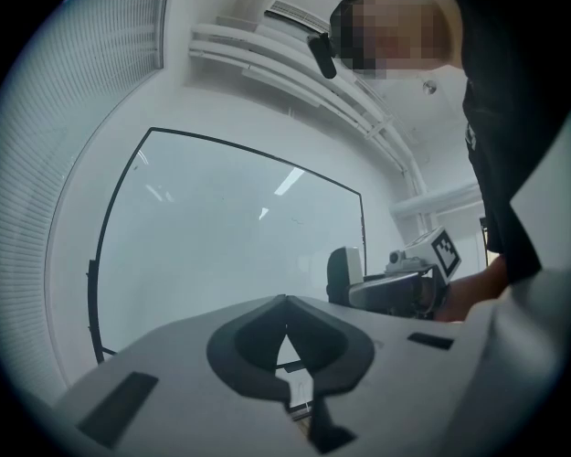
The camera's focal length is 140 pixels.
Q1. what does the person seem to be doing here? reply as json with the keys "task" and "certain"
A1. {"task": "holding or operating a hand-held device with a square black-and-white marker on it", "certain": false}

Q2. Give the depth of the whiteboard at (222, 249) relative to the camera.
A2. 43.8 centimetres.

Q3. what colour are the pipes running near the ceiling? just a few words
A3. white or pale grey

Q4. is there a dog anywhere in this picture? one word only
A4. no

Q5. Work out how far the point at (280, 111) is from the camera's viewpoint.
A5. Its depth is about 113.7 centimetres.

